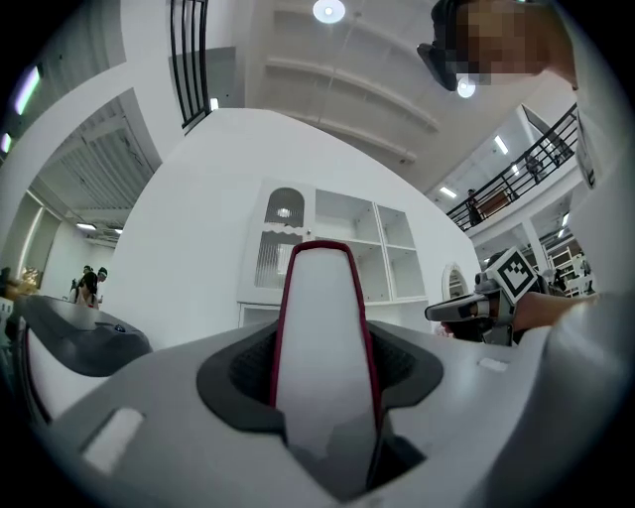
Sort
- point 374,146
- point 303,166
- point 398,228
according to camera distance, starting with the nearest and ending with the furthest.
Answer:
point 398,228
point 303,166
point 374,146

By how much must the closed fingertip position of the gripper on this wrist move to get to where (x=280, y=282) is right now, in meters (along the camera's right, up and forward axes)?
(-0.162, -0.066, 0.460)

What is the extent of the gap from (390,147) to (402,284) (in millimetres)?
4804

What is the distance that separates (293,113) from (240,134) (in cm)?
313.2

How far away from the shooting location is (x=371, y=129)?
11.420ft

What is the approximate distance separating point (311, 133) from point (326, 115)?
9.322 ft

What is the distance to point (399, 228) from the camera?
3.343ft

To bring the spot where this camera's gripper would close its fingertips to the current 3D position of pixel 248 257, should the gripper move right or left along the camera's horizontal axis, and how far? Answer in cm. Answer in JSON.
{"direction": "left", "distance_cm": 29.1}

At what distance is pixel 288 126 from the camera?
1441mm

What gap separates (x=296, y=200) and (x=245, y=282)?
458 millimetres

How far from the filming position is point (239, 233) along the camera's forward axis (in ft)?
2.693

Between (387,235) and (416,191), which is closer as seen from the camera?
(387,235)

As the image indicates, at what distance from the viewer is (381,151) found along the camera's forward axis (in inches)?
156.04

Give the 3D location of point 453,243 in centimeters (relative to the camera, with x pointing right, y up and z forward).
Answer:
(169.9, 10.5, 151.8)

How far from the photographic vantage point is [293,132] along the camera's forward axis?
1.404m

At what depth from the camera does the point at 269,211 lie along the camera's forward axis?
0.670 meters

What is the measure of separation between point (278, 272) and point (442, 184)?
630.0 cm

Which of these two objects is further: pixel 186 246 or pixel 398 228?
pixel 398 228

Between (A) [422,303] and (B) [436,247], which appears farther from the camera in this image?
(B) [436,247]

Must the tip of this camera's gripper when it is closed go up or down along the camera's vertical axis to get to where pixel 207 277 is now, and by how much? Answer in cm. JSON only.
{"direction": "down", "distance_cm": 8.2}

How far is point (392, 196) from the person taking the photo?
4.657ft

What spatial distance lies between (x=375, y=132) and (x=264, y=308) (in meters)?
5.142

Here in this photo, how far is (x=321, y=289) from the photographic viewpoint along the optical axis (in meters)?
0.100

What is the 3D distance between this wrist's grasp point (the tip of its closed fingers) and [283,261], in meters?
0.520

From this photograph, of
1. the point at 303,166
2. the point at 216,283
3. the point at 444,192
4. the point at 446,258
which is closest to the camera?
the point at 216,283

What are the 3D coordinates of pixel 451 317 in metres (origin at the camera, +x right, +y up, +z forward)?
(0.215, -0.106, 0.185)

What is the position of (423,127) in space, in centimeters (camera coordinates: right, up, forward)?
(307.5, 370.4, 312.8)
